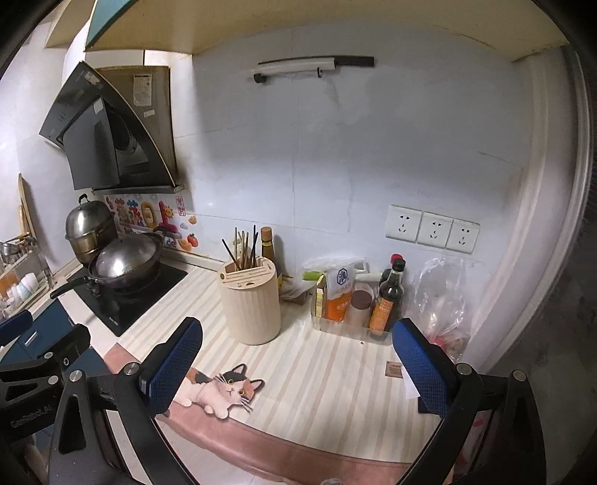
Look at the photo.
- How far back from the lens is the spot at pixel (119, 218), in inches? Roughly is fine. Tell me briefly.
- Its depth is about 39 in.
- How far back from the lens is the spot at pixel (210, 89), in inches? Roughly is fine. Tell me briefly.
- Its depth is about 20 in.
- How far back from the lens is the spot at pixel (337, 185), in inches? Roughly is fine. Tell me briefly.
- Its depth is about 22 in.
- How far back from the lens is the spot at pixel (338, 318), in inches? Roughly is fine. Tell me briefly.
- Its depth is about 24 in.
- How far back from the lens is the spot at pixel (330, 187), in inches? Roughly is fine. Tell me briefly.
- Its depth is about 22 in.
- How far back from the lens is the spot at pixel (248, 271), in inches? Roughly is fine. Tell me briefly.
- Its depth is about 21 in.
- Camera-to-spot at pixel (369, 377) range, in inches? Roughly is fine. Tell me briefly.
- Depth: 19 in.
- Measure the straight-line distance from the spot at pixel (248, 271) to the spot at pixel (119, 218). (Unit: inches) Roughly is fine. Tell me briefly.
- Close to 40 in.
